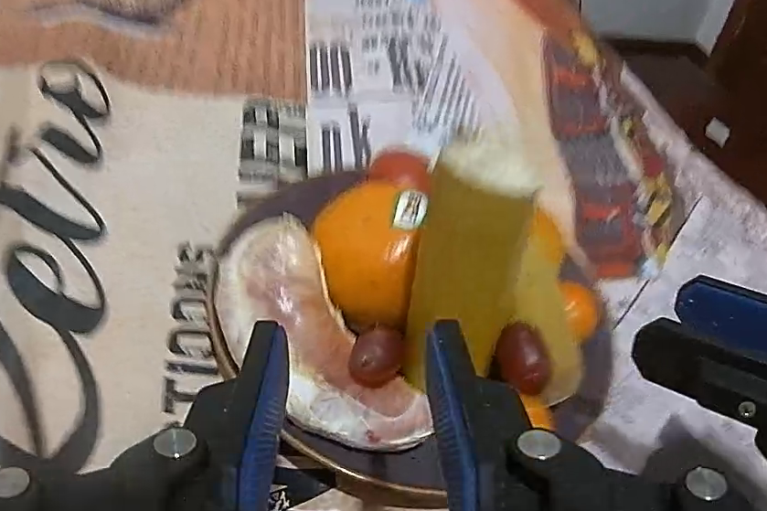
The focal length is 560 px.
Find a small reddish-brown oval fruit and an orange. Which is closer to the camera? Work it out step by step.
Small reddish-brown oval fruit: pixel (377, 357), depth ≈ 20.2 cm
Orange: pixel (367, 234), depth ≈ 22.5 cm
Comparison: 20.2 < 22.5
Closer: small reddish-brown oval fruit
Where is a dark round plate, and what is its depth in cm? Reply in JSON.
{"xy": [392, 477], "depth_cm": 18.2}
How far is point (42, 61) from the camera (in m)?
0.321
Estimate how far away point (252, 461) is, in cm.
8.1
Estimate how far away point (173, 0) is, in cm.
40.9
